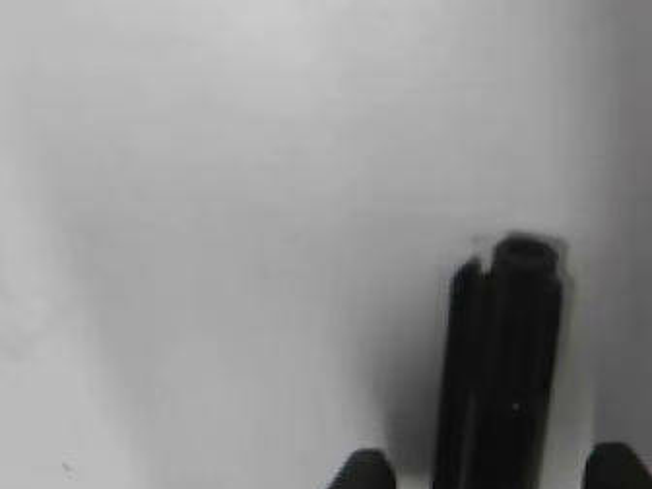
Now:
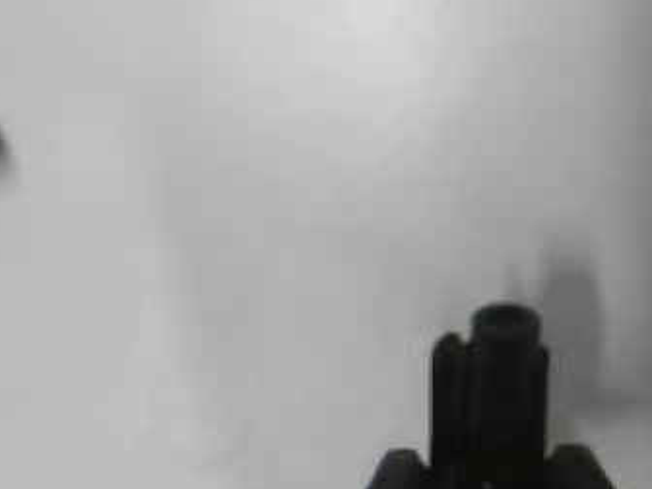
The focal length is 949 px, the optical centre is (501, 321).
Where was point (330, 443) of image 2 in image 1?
[165, 307]
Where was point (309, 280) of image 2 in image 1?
[105, 97]
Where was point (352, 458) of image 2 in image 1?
[194, 325]
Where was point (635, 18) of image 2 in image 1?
out of view
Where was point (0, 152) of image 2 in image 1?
out of view
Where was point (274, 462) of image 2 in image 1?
[101, 332]
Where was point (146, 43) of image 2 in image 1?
out of view
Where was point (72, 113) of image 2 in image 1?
out of view
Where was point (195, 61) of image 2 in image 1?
out of view
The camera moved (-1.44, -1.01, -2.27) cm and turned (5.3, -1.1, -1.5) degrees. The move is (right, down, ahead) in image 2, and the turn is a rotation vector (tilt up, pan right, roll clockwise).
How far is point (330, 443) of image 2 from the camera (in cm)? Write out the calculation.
Same point in image 1: (165, 307)
Lens distortion: small
With the camera's turn undone = (165, 307) rotated by (-5.3, 1.1, 1.5) degrees = (184, 386)
Parallax in x = 184 - 330 = -146 px
Pixels from centre = 184 - 501 = -317 px
Depth = (focal length · move right - pixels from centre · move ahead) / parallax = (949 · (-1.44) - (-317) · (-2.27)) / (-146) = (-1366.56 - 719.59) / (-146) = -2086.15 / (-146) = 14.3 cm
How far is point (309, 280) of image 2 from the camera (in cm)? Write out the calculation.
Same point in image 1: (105, 97)
Lens distortion: small
With the camera's turn undone = (105, 97) rotated by (-5.3, 1.1, 1.5) degrees = (138, 180)
Parallax in x = 138 - 309 = -171 px
Pixels from centre = 138 - 501 = -363 px
Depth = (focal length · move right - pixels from centre · move ahead) / parallax = (949 · (-1.44) - (-363) · (-2.27)) / (-171) = (-1366.56 - 824.01) / (-171) = -2190.57 / (-171) = 12.8 cm
